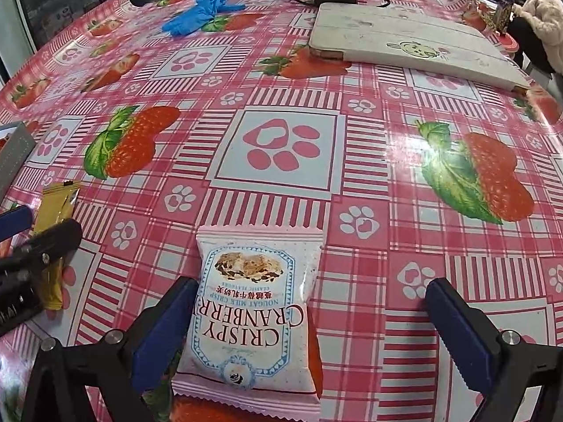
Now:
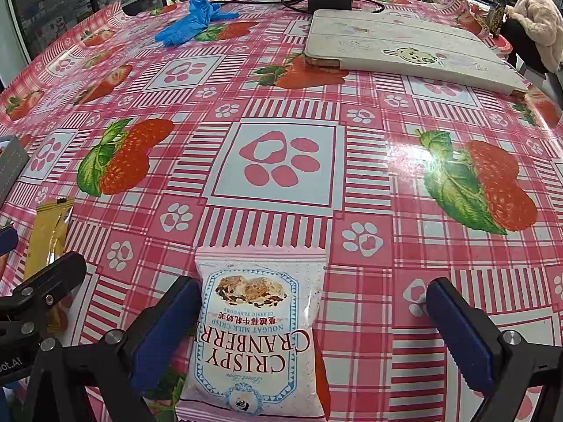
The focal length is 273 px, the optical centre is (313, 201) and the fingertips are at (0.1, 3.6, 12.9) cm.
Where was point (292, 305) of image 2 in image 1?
[288, 281]
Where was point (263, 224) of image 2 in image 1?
[263, 206]
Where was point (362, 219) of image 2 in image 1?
[360, 203]
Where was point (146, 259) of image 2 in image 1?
[149, 238]
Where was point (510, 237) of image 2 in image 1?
[506, 227]
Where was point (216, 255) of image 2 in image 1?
[216, 233]
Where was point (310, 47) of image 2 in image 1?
[314, 39]
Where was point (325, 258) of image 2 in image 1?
[322, 238]
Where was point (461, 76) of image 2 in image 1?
[463, 70]
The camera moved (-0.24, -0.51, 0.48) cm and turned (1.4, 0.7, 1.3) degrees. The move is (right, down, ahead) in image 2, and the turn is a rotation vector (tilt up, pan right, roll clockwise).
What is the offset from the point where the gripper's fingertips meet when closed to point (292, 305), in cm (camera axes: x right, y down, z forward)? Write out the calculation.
In image 1: (288, 281)
Lens distortion: too large to triangulate
Estimated depth ≈ 9.5 cm
Right of the camera ≈ -0.8 cm
Down from the camera ≈ 3.8 cm
From the fingertips = (right, down, depth) - fingertips = (-0.8, 3.8, 9.5) - (0.1, 3.6, 12.9) = (-0.9, 0.2, -3.4) cm
Between the fingers? maybe
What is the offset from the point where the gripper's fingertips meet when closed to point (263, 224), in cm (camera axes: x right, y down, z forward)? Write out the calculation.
In image 1: (263, 206)
Lens distortion: too large to triangulate
Estimated depth ≈ 13.2 cm
Right of the camera = (x - centre x) · depth / focal length = (263 - 313) · 13.2 / 273 = -2.4 cm
Down from the camera = (y - centre y) · depth / focal length = (224 - 201) · 13.2 / 273 = 1.1 cm
From the fingertips = (right, down, depth) - fingertips = (-2.4, 1.1, 13.2) - (0.1, 3.6, 12.9) = (-2.5, -2.5, 0.3) cm
Between the fingers? no
